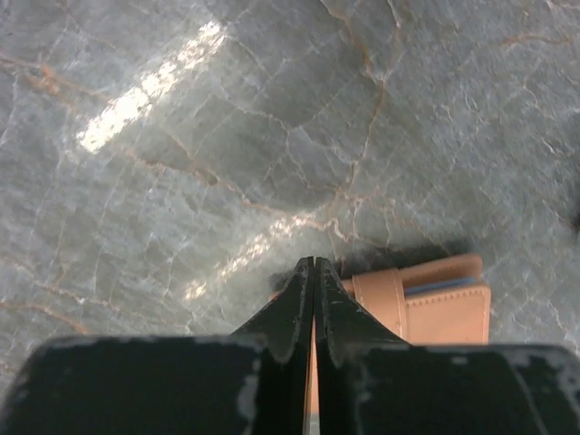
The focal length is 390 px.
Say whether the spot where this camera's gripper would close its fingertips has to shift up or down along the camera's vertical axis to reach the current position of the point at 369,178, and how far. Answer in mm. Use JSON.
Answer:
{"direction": "up", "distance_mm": 36}

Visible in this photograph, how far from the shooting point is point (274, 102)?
15.6 cm

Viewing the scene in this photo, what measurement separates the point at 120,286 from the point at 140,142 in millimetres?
70

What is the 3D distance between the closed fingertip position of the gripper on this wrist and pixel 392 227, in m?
0.05

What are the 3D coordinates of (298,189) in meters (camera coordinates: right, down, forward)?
(0.004, -0.012, 0.172)

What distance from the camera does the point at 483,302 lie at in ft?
0.57

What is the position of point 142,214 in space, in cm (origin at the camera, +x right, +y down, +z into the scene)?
(-6.3, -0.1, 17.3)

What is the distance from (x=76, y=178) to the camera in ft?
0.54

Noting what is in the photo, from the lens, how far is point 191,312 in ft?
0.64

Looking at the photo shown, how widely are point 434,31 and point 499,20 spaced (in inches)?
1.04

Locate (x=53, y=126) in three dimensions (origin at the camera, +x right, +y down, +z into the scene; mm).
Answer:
(-90, -35, 156)

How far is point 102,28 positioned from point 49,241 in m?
0.09

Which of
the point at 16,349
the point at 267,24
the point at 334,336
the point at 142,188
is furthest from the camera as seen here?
the point at 16,349

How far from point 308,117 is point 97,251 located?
109 millimetres

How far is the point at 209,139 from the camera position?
161 mm

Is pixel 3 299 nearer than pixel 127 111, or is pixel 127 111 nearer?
pixel 127 111

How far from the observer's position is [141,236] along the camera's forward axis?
177 millimetres

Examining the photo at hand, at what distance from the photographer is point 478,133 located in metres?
0.17

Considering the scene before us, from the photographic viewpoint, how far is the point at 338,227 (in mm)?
180

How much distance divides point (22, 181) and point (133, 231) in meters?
0.05

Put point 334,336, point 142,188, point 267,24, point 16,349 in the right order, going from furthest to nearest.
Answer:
point 16,349 → point 142,188 → point 267,24 → point 334,336

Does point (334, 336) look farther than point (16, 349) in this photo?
No

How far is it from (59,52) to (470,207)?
0.589 feet

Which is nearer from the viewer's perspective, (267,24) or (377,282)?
(267,24)

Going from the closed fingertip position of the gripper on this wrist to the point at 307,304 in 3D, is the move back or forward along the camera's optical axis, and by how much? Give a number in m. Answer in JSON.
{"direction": "back", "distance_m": 0.051}

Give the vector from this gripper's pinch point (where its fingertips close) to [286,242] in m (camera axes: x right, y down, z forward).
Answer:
(-0.011, -0.007, 0.033)

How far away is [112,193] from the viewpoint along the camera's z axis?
6.64 inches
